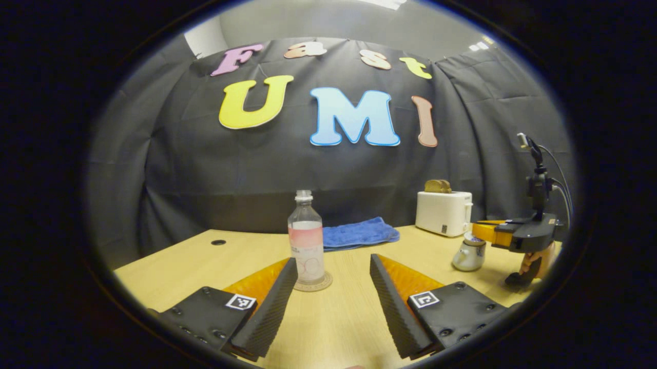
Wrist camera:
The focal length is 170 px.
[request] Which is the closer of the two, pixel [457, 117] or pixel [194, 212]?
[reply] pixel [194, 212]
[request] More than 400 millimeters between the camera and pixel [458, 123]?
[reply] yep
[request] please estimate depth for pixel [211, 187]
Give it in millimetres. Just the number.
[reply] 571
